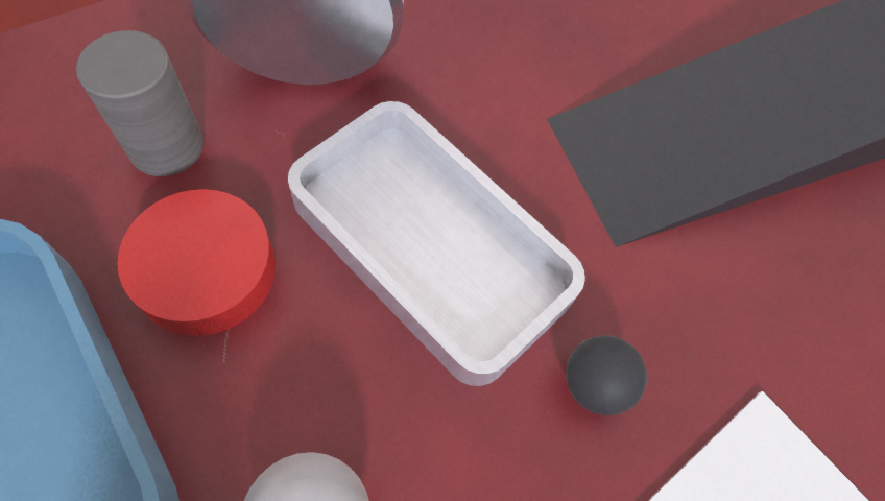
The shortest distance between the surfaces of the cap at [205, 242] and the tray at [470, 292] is 1.6 centimetres.
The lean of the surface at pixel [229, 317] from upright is 0°.
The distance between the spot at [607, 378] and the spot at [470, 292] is 6.2 centimetres.
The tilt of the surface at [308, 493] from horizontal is 21°.
